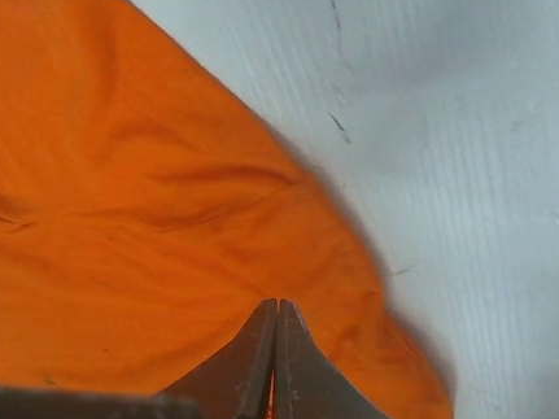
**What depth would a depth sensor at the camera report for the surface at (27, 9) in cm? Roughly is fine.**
22

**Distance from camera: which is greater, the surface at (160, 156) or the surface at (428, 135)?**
surface at (160, 156)

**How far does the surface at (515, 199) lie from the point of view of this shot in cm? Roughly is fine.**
19

